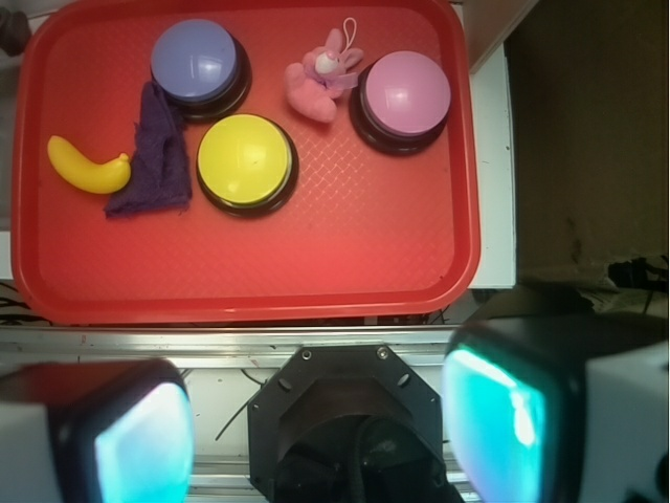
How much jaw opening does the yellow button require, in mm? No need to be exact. 74 millimeters
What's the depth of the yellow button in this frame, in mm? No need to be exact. I'd estimate 269 millimeters.
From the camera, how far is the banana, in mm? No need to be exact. About 271 millimeters.
